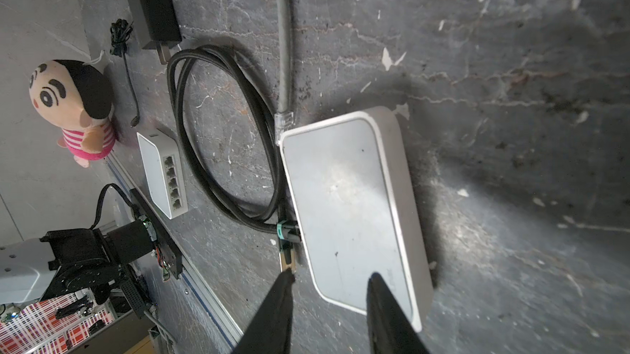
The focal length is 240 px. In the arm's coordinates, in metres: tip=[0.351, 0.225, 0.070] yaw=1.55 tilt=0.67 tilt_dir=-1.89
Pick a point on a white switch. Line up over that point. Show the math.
White switch: pixel (350, 198)
Going straight down, the gripper lands at: (370, 236)
Error right in the image ≈ -0.012 m
Error up in the image ≈ 0.016 m
Image right, in the arm's axes = (cos(yaw), sin(yaw)) = (cos(1.55), sin(1.55)) = (0.021, 1.000)
Image up, in the arm's axes = (-sin(yaw), cos(yaw)) = (-1.000, 0.021)
Move = error right * image right + error up * image up = -0.012 * (0.021, 1.000) + 0.016 * (-1.000, 0.021) = (-0.016, -0.012) m
Target = tip + move = (0.351, 0.225) + (-0.016, -0.012) = (0.335, 0.213) m
Distance to move = sqrt((-0.016)^2 + (-0.012)^2) = 0.02000 m
Already lined up (within 0.02 m)? 0.02000 >= 0.02, so no
